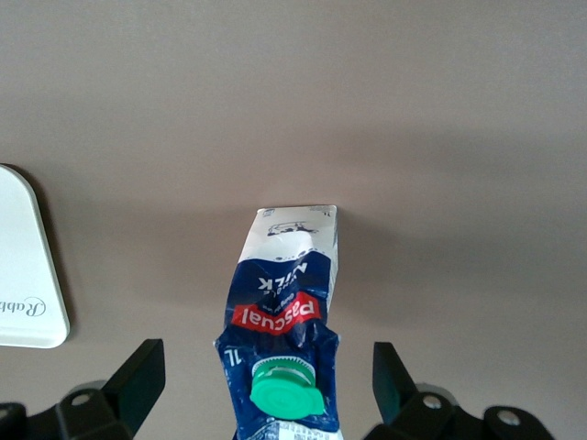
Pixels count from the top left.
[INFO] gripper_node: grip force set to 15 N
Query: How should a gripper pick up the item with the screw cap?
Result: Grip it gently by its sides so it isn't crushed and doesn't leak.
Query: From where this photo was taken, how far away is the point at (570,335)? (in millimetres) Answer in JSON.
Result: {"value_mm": 367}
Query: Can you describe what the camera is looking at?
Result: A blue and white one-litre carton with a green cap and a red label sits between two black gripper fingers on a plain greyish-beige surface. At the left edge, part of a white object with rounded corners and some printed lettering is visible.
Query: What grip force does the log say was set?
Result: 15 N
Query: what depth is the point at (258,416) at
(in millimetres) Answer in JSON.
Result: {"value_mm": 176}
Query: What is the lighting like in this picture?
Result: Dim, with soft shadows
